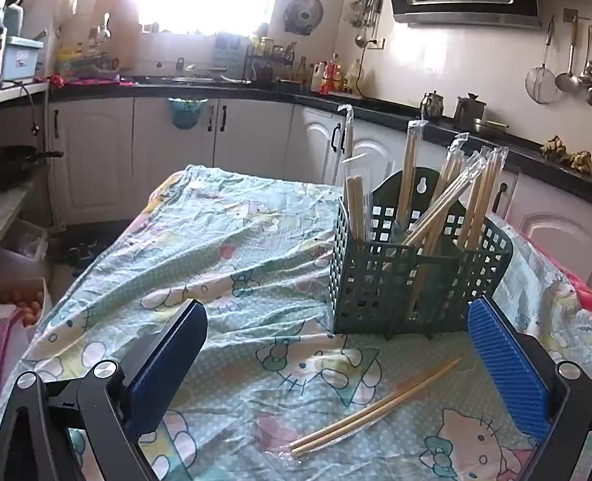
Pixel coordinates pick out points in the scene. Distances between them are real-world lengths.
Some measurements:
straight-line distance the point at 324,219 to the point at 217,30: 180 cm.
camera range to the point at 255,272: 38 cm.
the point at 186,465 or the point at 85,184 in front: The point at 186,465.
